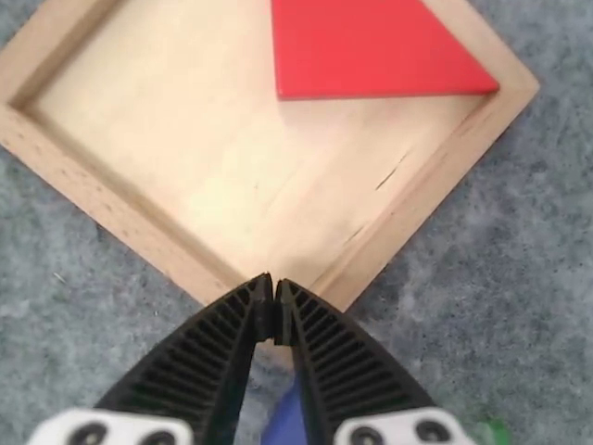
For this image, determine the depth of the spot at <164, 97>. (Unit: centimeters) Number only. 13
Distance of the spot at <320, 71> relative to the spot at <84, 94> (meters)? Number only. 0.07
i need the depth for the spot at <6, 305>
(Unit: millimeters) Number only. 129
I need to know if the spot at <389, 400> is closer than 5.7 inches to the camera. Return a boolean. true
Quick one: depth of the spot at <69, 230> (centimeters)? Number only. 13
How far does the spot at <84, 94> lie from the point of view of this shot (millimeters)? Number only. 124
